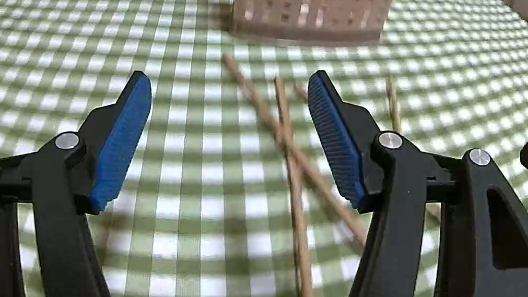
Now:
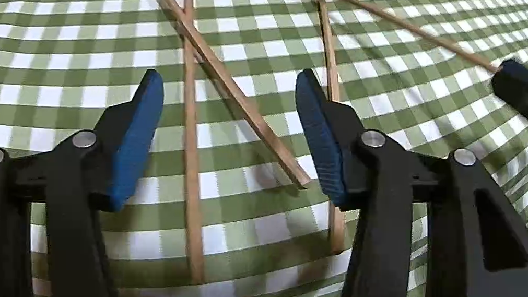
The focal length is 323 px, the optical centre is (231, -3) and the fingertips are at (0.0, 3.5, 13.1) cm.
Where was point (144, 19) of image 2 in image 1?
[246, 131]
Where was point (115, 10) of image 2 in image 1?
[216, 119]
